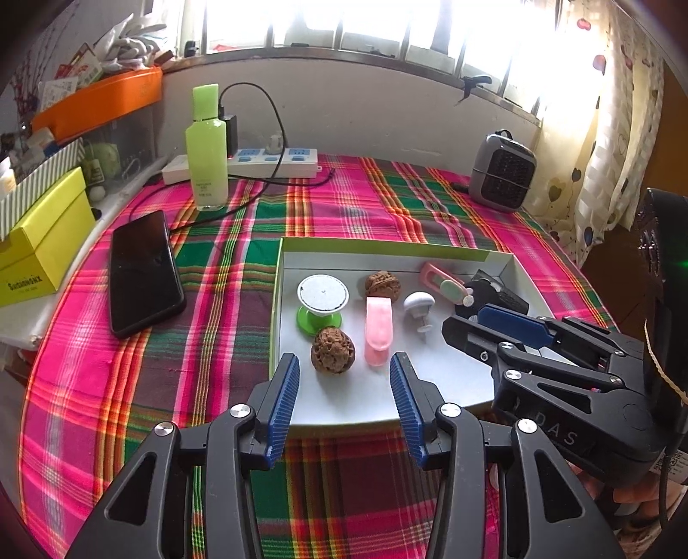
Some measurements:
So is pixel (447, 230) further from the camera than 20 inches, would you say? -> No
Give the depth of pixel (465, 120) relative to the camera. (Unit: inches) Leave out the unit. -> 19.1
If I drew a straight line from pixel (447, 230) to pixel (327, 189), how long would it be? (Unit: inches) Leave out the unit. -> 6.8
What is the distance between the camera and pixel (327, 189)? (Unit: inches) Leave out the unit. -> 13.8
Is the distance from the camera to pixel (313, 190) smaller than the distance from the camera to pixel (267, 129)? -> Yes
